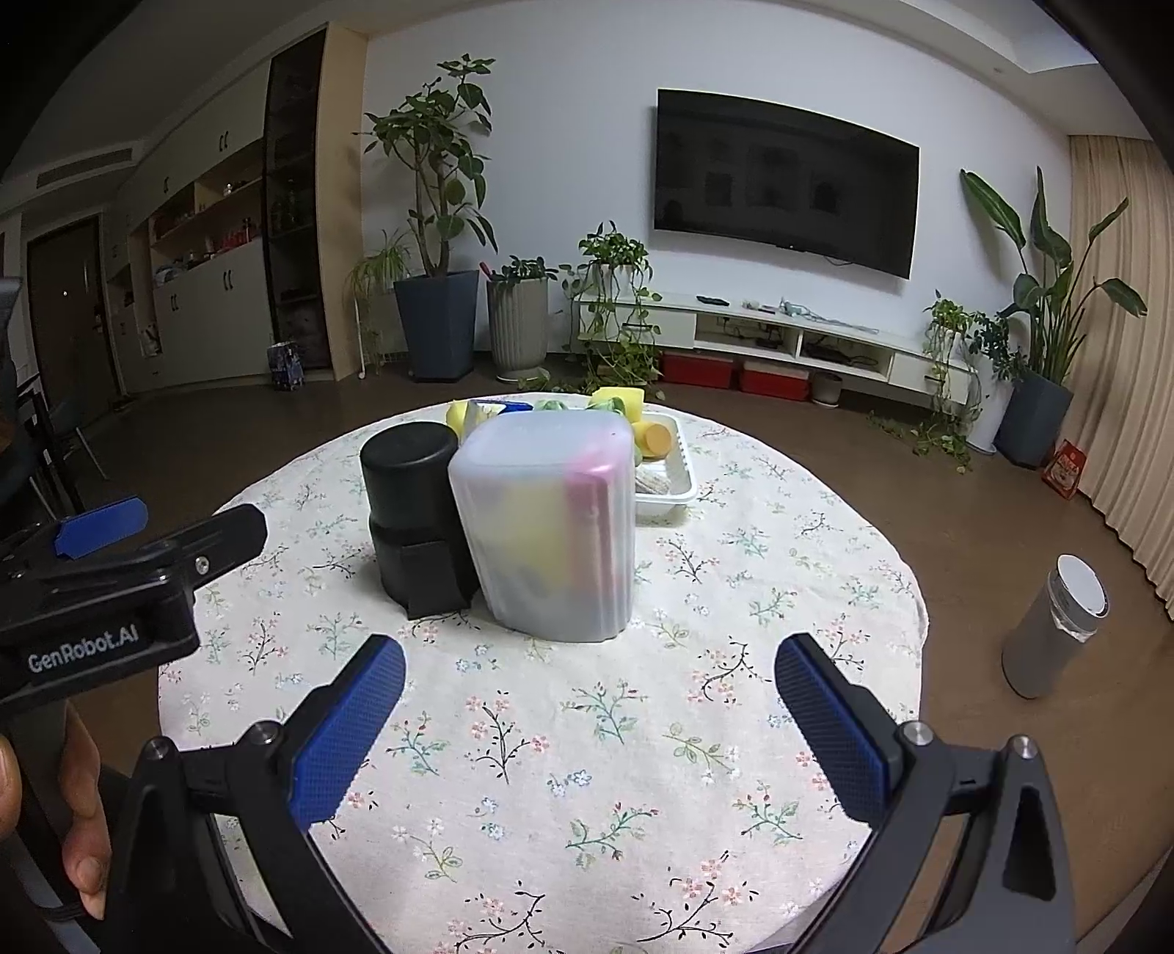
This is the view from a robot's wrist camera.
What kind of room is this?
A living room
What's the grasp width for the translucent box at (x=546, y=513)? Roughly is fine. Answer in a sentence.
In reality, the translucent box at (x=546, y=513) is 100 mm wide.
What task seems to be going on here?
Handling items with hand-held grippers
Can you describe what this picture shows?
Two gripper devices are held near a round table with a floral cloth, on which sit a black container, a cloudy plastic container and a white tray of items, with a wall-mounted TV and potted plants behind.
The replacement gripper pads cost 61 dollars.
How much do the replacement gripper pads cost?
61 dollars
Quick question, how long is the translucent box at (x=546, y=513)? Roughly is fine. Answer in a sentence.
The object referred to as the translucent box at (x=546, y=513) is roughly 150 mm long.
